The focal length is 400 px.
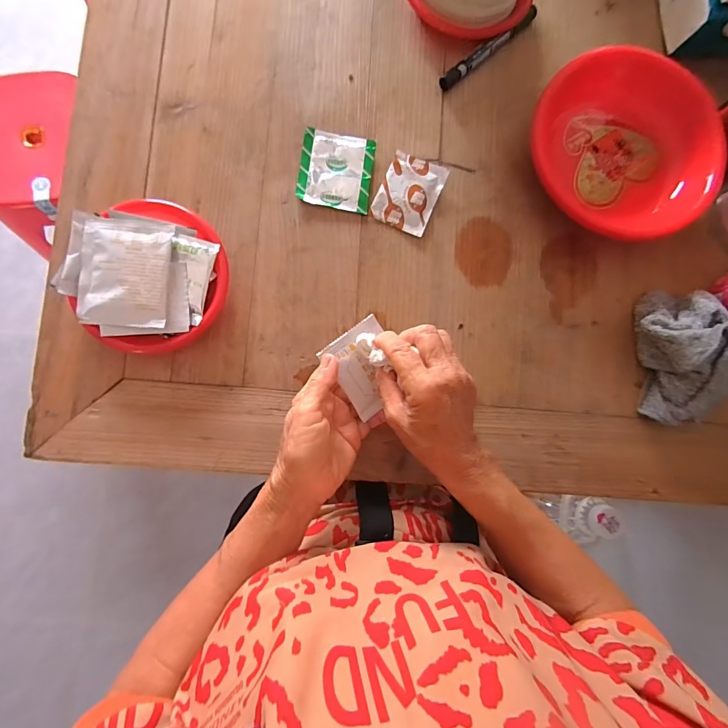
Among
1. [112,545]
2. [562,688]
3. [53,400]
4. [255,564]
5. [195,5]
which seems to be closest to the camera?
[562,688]

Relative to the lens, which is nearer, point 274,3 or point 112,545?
point 274,3

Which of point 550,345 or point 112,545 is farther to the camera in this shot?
point 112,545

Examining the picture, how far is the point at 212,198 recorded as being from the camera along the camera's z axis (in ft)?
1.31

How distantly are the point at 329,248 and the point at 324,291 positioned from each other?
4.5 cm

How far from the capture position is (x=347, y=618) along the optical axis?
25.2cm

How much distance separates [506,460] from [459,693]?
0.24 metres

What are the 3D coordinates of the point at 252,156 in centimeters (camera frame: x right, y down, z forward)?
(-11.6, -21.4, 40.6)

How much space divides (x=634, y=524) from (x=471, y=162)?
2.891ft

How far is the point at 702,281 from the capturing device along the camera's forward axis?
445 mm

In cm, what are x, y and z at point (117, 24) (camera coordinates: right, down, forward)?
(-25.7, -35.3, 40.8)

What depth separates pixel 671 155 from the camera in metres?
0.41

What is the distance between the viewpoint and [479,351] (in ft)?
1.34

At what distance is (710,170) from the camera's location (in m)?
0.40

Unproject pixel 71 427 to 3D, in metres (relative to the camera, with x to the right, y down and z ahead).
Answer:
(-0.277, 0.060, 0.371)

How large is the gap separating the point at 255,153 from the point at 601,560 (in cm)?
110.5

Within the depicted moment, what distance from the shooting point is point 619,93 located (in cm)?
40.0

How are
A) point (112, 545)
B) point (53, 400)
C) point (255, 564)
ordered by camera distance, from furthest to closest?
1. point (112, 545)
2. point (53, 400)
3. point (255, 564)

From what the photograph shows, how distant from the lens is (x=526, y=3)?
42.6 cm

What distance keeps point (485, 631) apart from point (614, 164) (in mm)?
456

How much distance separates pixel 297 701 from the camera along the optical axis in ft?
0.65

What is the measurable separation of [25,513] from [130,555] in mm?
322
